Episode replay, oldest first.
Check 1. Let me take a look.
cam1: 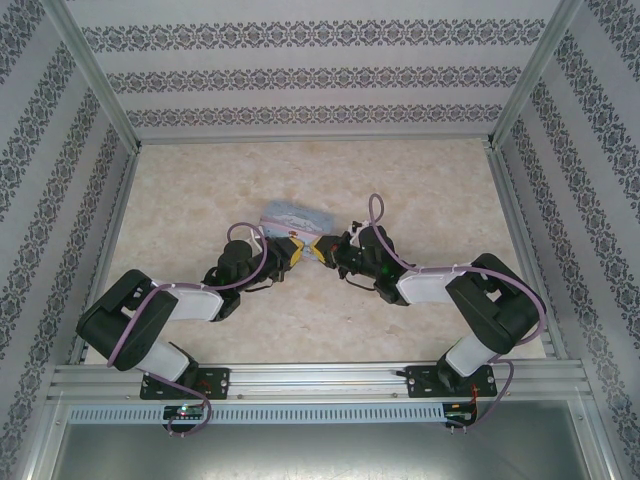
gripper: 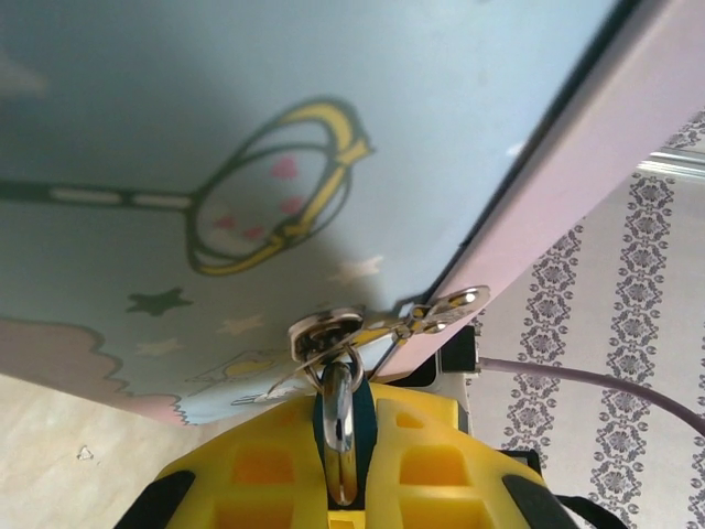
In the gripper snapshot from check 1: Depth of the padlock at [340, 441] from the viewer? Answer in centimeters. 6.7
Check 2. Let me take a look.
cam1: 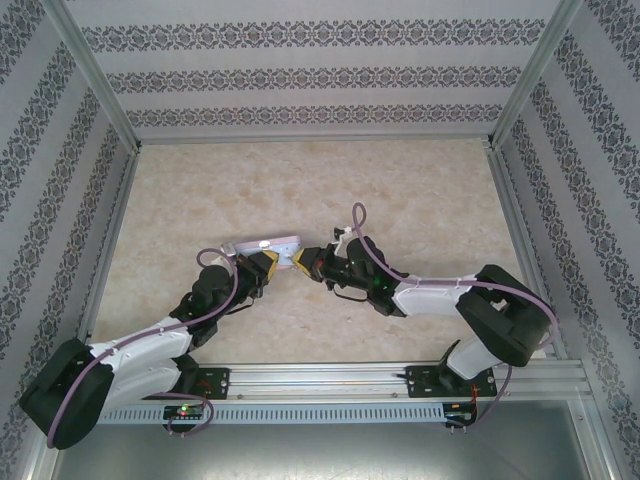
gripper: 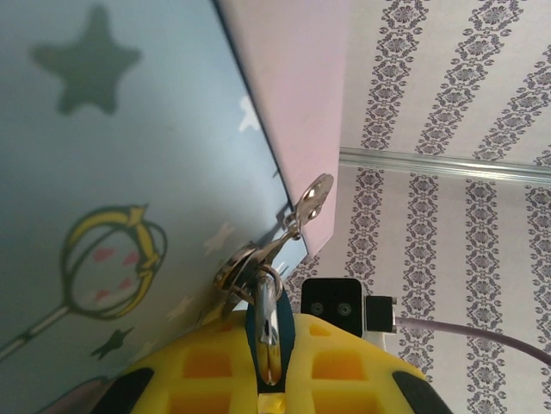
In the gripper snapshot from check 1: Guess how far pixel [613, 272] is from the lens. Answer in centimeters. 72.1
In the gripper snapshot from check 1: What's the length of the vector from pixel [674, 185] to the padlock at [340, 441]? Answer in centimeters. 89.8
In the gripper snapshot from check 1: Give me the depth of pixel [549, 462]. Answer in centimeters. 66.6
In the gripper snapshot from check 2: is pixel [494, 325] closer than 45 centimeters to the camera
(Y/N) N.
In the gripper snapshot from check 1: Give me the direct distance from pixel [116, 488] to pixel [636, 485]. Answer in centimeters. 73.0
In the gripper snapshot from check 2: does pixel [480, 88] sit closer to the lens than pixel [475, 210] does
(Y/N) Y.
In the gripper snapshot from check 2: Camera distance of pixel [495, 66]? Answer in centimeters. 60.0
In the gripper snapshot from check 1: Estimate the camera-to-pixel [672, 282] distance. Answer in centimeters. 70.3
